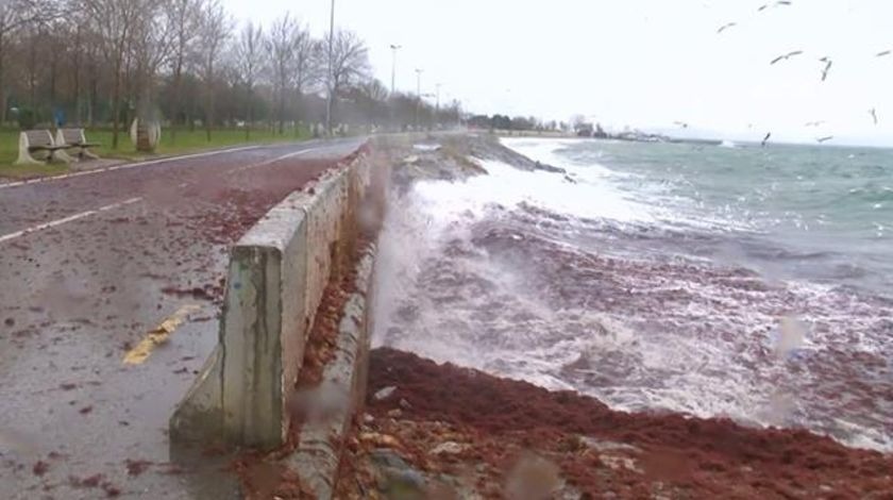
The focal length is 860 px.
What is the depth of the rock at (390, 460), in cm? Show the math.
Edge pixels: (371, 460), (409, 465)
Real size: about 19.9 cm
Apparent size = sqrt((409 - 371)^2 + (465 - 460)^2) = 38 px
Depth = focal length * real size / apparent size = 860 * 19.9 / 38 = 450.4 cm
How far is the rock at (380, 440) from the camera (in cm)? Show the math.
Edge pixels: (360, 435), (400, 443)
Real size: about 22.4 cm
Apparent size = sqrt((400 - 360)^2 + (443 - 435)^2) = 41 px
Depth = focal length * real size / apparent size = 860 * 22.4 / 41 = 469.9 cm
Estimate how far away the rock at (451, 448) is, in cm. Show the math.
Edge pixels: (432, 448), (468, 448)
Real size: about 20.2 cm
Apparent size = 468 - 432 = 36 px
Depth = focal length * real size / apparent size = 860 * 20.2 / 36 = 482.6 cm
